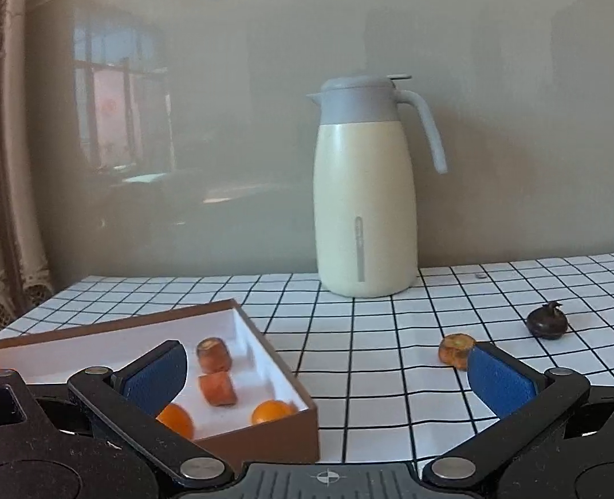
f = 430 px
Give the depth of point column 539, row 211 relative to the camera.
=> 60.5 cm
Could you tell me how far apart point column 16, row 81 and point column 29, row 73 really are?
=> 8.5 cm
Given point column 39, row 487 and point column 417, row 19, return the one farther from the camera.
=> point column 417, row 19
